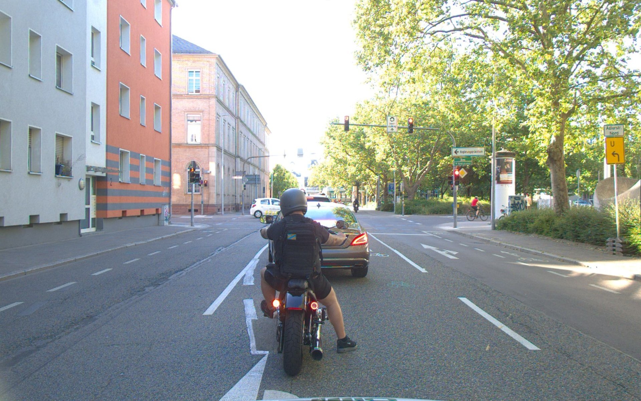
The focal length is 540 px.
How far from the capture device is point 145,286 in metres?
9.81

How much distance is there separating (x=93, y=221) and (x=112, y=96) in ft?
16.3

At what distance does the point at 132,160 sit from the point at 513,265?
18.0 m

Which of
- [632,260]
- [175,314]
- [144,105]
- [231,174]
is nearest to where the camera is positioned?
[175,314]

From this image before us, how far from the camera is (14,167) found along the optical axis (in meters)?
15.0

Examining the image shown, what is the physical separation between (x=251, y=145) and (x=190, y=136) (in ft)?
80.6

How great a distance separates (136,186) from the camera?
83.0ft

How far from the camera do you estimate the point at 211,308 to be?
299 inches

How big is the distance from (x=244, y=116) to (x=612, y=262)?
57.0 meters

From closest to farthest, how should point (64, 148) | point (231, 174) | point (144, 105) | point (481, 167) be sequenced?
point (64, 148), point (144, 105), point (231, 174), point (481, 167)

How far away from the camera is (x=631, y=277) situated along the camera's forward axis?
1151 centimetres

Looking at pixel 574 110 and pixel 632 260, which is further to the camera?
pixel 574 110

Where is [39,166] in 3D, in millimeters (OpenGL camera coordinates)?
(-8803, 895, -16557)

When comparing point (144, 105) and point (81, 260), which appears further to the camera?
point (144, 105)

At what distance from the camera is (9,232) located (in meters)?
15.1

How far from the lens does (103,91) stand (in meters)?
21.5

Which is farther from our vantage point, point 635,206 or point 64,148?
point 64,148

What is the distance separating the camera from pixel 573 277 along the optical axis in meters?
11.2

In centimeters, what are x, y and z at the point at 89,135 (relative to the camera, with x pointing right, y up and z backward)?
(-883, 219, -2016)

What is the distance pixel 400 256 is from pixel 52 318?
937 centimetres

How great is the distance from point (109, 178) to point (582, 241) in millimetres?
18000

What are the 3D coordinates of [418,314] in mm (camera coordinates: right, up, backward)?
(1255, -1512, -7296)

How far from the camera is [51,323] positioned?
6924mm
